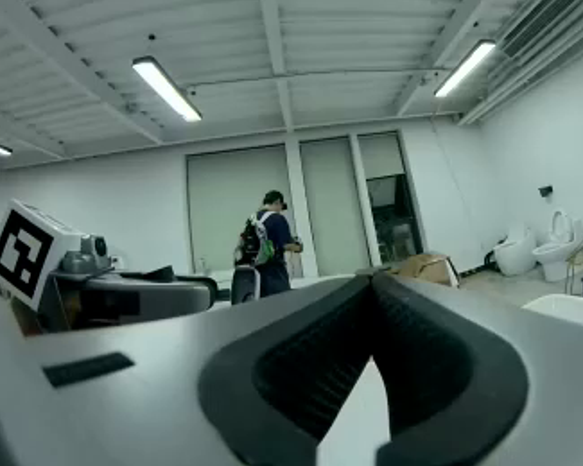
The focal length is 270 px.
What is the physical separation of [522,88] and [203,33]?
3.870 m

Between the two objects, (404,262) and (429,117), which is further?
(429,117)

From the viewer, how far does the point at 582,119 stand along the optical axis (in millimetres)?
1690

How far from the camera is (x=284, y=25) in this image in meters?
1.899

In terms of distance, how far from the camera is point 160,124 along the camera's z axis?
3687mm

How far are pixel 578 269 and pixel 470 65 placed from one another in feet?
9.041

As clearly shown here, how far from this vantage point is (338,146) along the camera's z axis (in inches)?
160.96

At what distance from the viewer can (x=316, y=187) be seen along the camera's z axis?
13.554ft

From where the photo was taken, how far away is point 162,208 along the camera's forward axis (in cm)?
424.2

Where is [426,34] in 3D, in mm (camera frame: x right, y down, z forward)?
(1255, -1936, 1965)

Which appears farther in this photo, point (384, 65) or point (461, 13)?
point (384, 65)

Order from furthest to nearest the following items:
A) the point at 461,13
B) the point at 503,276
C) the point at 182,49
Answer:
the point at 503,276, the point at 182,49, the point at 461,13

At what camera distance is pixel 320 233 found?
4.129 meters

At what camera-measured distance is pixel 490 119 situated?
3288 mm

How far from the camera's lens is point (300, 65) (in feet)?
8.270

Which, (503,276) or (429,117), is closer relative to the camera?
(503,276)

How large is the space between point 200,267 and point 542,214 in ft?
16.293

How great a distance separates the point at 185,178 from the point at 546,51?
5.087 metres

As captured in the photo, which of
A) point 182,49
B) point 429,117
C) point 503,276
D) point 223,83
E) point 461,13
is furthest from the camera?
point 429,117

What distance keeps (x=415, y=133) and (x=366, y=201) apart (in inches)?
54.47

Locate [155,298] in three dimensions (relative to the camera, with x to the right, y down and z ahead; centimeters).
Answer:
(-11.1, 5.6, 23.2)

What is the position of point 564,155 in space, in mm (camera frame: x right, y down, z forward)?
(3239, -723, 2122)

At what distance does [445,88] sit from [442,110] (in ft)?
3.824
